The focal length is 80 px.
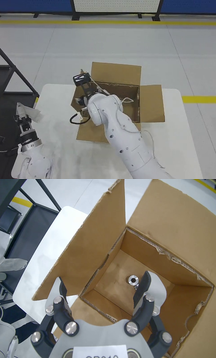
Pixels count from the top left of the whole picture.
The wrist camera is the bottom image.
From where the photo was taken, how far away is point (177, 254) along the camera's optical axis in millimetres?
177

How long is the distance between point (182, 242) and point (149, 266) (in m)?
0.166

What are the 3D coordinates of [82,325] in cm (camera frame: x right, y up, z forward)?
(-1.8, -4.2, 6.3)

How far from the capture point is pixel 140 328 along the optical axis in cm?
6.1

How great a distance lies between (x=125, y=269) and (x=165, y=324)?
0.236 metres

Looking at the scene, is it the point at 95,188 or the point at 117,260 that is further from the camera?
the point at 95,188

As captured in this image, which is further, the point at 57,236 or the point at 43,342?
the point at 57,236

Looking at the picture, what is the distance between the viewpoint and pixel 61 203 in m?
1.097

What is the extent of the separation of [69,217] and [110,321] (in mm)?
499

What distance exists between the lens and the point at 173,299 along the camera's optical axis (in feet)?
0.972

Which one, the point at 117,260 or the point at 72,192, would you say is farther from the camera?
the point at 72,192

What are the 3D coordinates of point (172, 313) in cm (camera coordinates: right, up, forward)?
(22.6, -14.4, 26.3)

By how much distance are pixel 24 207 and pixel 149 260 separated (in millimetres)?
1854

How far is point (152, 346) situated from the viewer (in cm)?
6.4

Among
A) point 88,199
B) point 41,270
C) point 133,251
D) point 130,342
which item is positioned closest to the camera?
point 130,342

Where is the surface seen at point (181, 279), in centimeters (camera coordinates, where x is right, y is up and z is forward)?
(25.1, -2.9, 25.6)

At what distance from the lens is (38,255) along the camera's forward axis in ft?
1.365

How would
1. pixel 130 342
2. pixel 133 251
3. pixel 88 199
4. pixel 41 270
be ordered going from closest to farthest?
pixel 130 342 → pixel 133 251 → pixel 41 270 → pixel 88 199

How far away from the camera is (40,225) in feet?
2.116

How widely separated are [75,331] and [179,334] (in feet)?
0.951

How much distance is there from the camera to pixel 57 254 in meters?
0.409

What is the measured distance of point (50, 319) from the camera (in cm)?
7.9

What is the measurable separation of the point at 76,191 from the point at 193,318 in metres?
1.696
